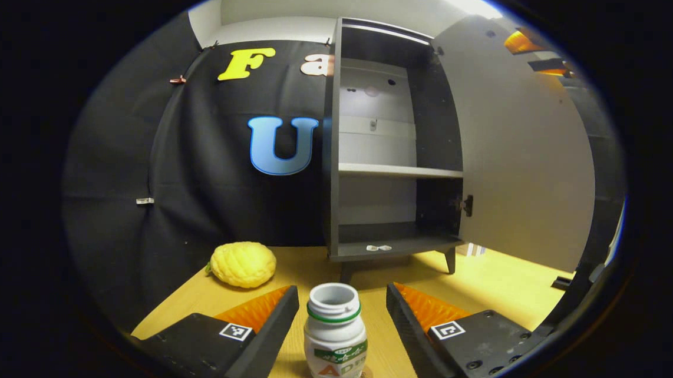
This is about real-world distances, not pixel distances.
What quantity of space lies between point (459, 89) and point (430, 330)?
61.4 centimetres

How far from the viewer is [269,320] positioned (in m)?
0.081

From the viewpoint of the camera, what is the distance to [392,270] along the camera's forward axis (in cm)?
51.4

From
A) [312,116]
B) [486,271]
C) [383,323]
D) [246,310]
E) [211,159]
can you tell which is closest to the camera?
[246,310]

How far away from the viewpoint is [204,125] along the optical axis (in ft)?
2.214

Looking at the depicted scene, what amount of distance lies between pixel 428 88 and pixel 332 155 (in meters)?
0.548

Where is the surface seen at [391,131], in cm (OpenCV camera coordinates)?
(21.3, -25.6, 68.3)

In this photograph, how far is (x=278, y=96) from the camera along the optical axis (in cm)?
77.9

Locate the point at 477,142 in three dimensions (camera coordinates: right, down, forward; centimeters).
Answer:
(35.2, -13.8, 36.6)

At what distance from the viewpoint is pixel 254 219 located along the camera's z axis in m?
0.742

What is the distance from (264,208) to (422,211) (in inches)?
24.92

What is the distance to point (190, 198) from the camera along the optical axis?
0.660 metres

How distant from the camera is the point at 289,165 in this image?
78.3 centimetres

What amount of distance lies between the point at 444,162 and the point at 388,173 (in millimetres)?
252

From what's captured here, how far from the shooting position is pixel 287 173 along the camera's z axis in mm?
781

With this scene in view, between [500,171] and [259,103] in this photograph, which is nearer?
[500,171]

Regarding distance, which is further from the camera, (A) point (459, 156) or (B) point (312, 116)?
(B) point (312, 116)

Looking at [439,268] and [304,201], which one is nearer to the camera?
[439,268]

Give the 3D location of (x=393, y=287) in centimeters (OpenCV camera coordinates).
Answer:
(4.6, 8.9, 12.6)

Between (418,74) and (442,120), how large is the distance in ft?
1.038

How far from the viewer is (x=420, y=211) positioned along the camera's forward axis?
652 millimetres

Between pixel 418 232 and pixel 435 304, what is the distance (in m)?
0.483

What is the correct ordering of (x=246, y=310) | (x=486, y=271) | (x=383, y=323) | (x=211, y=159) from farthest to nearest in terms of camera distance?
1. (x=211, y=159)
2. (x=486, y=271)
3. (x=383, y=323)
4. (x=246, y=310)
